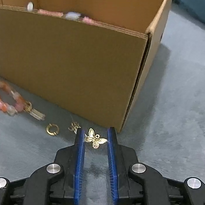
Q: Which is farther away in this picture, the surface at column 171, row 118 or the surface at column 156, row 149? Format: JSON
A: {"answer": "surface at column 171, row 118"}
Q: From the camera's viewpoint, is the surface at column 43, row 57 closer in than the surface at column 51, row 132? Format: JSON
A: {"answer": true}
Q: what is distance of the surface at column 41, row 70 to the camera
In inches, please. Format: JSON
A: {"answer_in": 6.3}
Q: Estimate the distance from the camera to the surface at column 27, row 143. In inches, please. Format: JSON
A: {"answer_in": 6.4}
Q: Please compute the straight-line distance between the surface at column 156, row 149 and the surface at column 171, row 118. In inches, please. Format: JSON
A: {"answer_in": 1.9}
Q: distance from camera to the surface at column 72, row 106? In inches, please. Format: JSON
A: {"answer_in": 7.2}
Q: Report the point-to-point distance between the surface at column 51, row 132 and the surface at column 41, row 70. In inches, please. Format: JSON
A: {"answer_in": 2.5}
